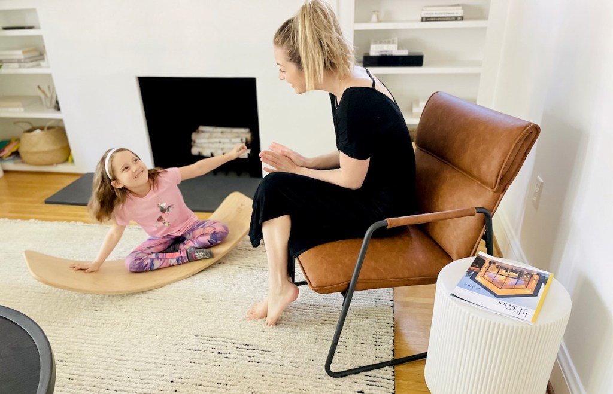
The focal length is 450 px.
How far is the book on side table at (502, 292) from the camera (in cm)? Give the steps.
Edge pixels: (464, 274), (543, 299)
Actual size ~ 22.6 cm
Size in pixels = sqrt((543 - 464)**2 + (299 - 274)**2) = 83 px
Depth = focal length * actual size / size in pixels = 450 * 22.6 / 83 = 122.5 cm
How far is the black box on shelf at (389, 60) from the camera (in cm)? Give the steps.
Edge pixels: (362, 59), (423, 59)
Actual size ~ 36.4 cm
Size in pixels = 423 - 362 = 61 px
Depth = focal length * actual size / size in pixels = 450 * 36.4 / 61 = 268.5 cm
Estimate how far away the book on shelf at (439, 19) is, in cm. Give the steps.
Edge pixels: (420, 19), (463, 18)
Actual size ~ 25.2 cm
Size in pixels = sqrt((463 - 420)**2 + (19 - 18)**2) = 43 px
Depth = focal length * actual size / size in pixels = 450 * 25.2 / 43 = 263.7 cm
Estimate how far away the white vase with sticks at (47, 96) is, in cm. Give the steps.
Edge pixels: (48, 85), (58, 111)
Actual size ~ 21.0 cm
Size in pixels = sqrt((58 - 48)**2 + (111 - 85)**2) = 28 px
Depth = focal length * actual size / size in pixels = 450 * 21.0 / 28 = 337.5 cm
